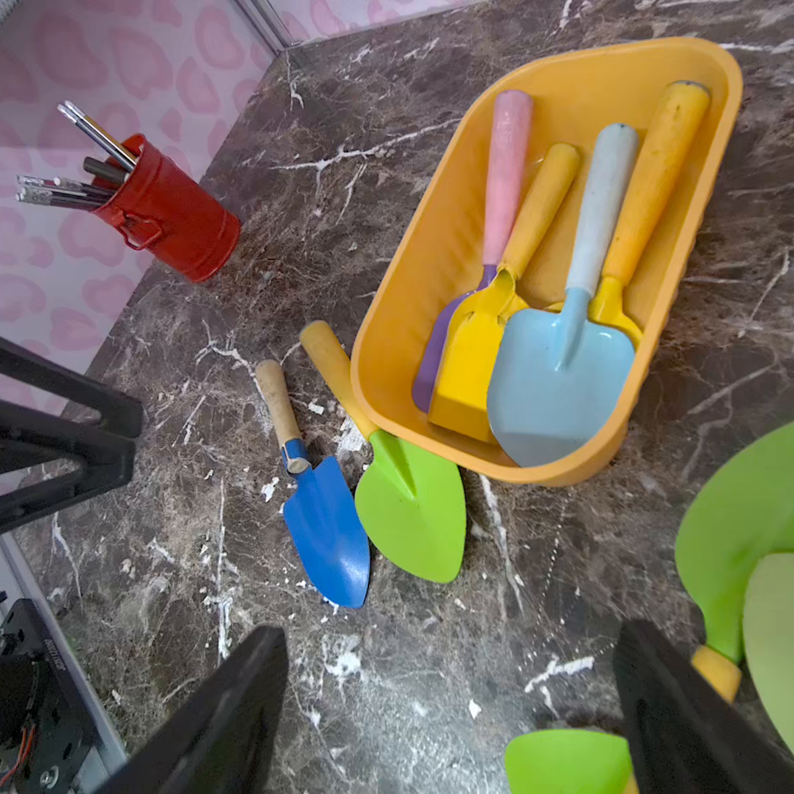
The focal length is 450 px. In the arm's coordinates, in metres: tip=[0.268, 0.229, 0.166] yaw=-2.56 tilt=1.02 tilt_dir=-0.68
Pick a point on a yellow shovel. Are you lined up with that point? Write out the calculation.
Yellow shovel: pixel (458, 406)
Going straight down, the gripper lands at: (585, 651)
Error right in the picture: about -0.057 m
Error up in the picture: about 0.127 m
Picture right, in the arm's axes = (cos(yaw), sin(yaw)) = (cos(-2.56), sin(-2.56)) = (-0.836, -0.549)
Picture up, in the arm's axes = (-sin(yaw), cos(yaw)) = (0.549, -0.836)
Move = error right * picture right + error up * picture up = -0.057 * (-0.836, -0.549) + 0.127 * (0.549, -0.836) = (0.117, -0.075) m
Goal = tip + move = (0.268, 0.229) + (0.117, -0.075) = (0.385, 0.154) m
Length of the move = sqrt(0.117^2 + (-0.075)^2) = 0.139 m
Lined up (within 0.02 m)? 0.139 >= 0.02, so no
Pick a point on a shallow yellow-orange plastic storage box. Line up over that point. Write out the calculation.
Shallow yellow-orange plastic storage box: pixel (590, 89)
Going straight down, the gripper lands at: (585, 651)
Error right in the picture: about 0.057 m
Error up in the picture: about 0.294 m
Picture right, in the arm's axes = (cos(yaw), sin(yaw)) = (cos(-2.56), sin(-2.56)) = (-0.836, -0.549)
Picture up, in the arm's axes = (-sin(yaw), cos(yaw)) = (0.549, -0.836)
Move = error right * picture right + error up * picture up = 0.057 * (-0.836, -0.549) + 0.294 * (0.549, -0.836) = (0.114, -0.277) m
Goal = tip + move = (0.268, 0.229) + (0.114, -0.277) = (0.382, -0.048) m
Length of the move = sqrt(0.114^2 + (-0.277)^2) = 0.300 m
Lined up before the move (within 0.02 m)? 0.300 >= 0.02, so no
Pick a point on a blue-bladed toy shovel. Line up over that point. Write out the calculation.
Blue-bladed toy shovel: pixel (330, 538)
Going straight down, the gripper lands at: (585, 651)
Error right in the picture: about -0.159 m
Error up in the picture: about 0.062 m
Picture right, in the arm's axes = (cos(yaw), sin(yaw)) = (cos(-2.56), sin(-2.56)) = (-0.836, -0.549)
Picture up, in the arm's axes = (-sin(yaw), cos(yaw)) = (0.549, -0.836)
Move = error right * picture right + error up * picture up = -0.159 * (-0.836, -0.549) + 0.062 * (0.549, -0.836) = (0.167, 0.035) m
Goal = tip + move = (0.268, 0.229) + (0.167, 0.035) = (0.435, 0.264) m
Length of the move = sqrt(0.167^2 + 0.035^2) = 0.171 m
Lined up before the move (within 0.02 m)? 0.171 >= 0.02, so no
